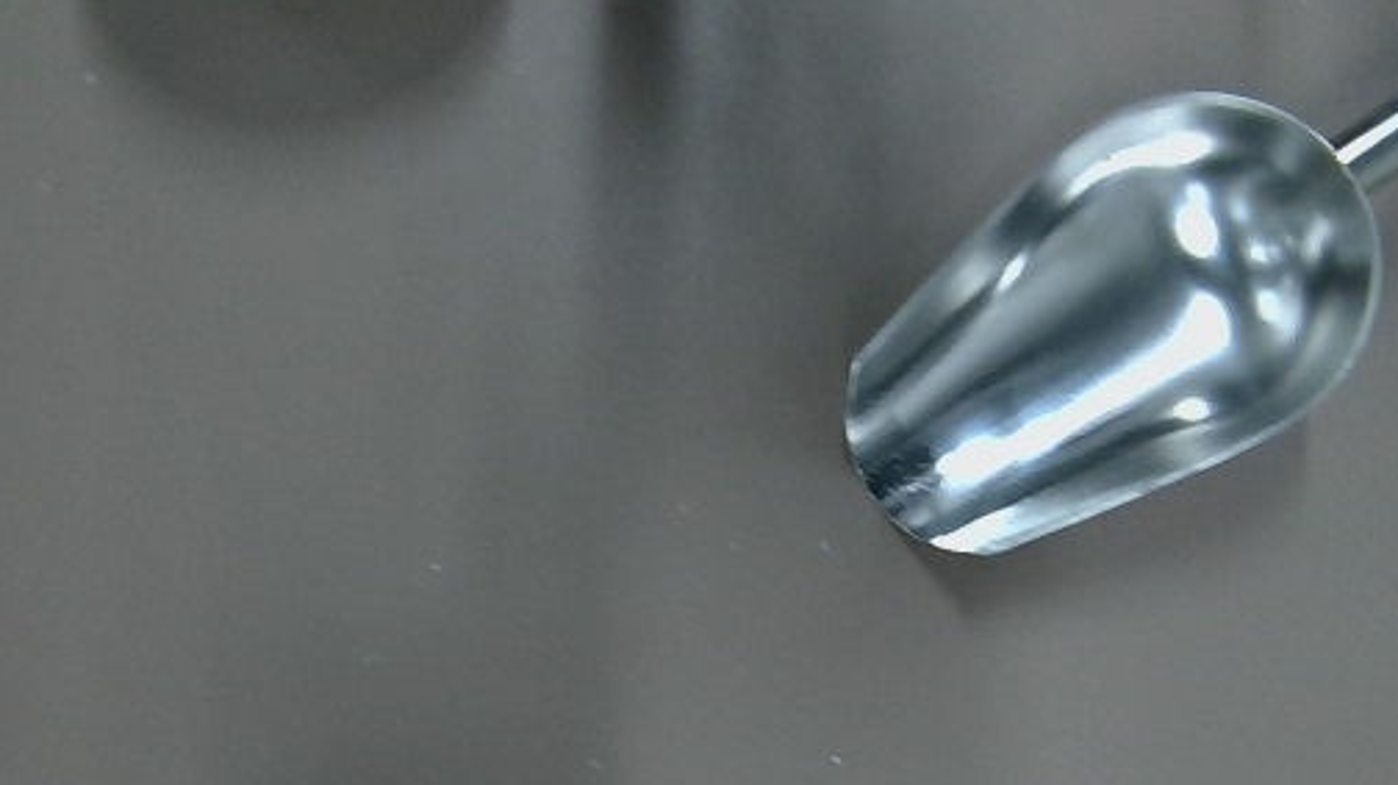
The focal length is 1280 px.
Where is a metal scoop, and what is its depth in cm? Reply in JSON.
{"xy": [1110, 325], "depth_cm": 35.6}
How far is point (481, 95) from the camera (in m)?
0.39
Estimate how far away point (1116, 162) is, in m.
0.35
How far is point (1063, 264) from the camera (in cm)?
35.6
